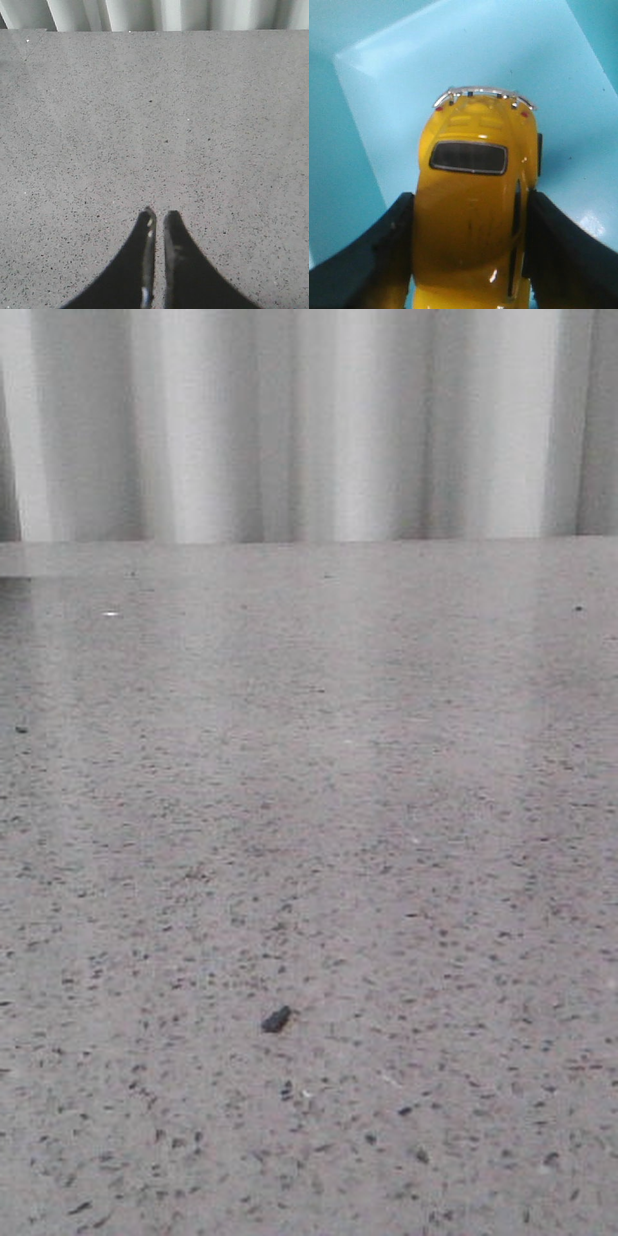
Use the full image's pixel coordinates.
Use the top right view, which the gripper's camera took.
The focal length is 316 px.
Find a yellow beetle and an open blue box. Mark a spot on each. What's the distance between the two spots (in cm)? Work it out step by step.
Yellow beetle: at (471, 212), depth ≈ 9.4 cm
Open blue box: at (599, 129), depth ≈ 25.9 cm
Gap across the image ≈ 10.8 cm
Depth gap = 25.9 - 9.4 = 16.5 cm
Total distance = √(gap across the image² + depth gap²) = √(10.8² + 16.5²) = 19.7 cm
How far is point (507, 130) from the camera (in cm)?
10.4
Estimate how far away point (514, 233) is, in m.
0.100
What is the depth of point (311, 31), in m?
0.264
